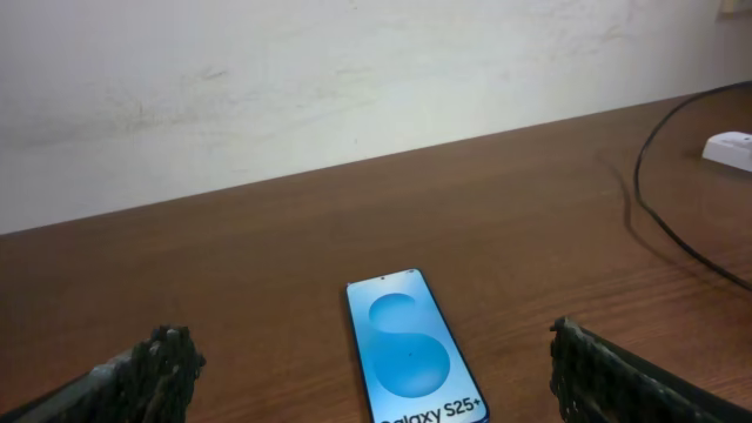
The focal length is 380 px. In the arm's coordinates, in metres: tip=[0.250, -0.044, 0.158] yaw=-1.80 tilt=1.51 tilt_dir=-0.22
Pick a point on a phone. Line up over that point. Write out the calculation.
Phone: pixel (418, 381)
Where the gripper would land: below the picture
Gap right in the picture ≈ 0.013 m
Gap up in the picture ≈ 0.108 m
Picture right, in the arm's axes = (cos(yaw), sin(yaw)) = (cos(-1.80), sin(-1.80)) = (-0.227, -0.974)
Picture up, in the arm's axes = (-sin(yaw), cos(yaw)) = (0.974, -0.227)
Move = gap right × picture right + gap up × picture up = 0.013 × (-0.227, -0.974) + 0.108 × (0.974, -0.227) = (0.102, -0.037) m
Target = tip + move = (0.250, -0.044) + (0.102, -0.037) = (0.352, -0.081) m
Length of the move = √(0.102² + (-0.037)²) = 0.109 m
Lined up already (within 0.02 m)? 0.109 ≥ 0.02, so no
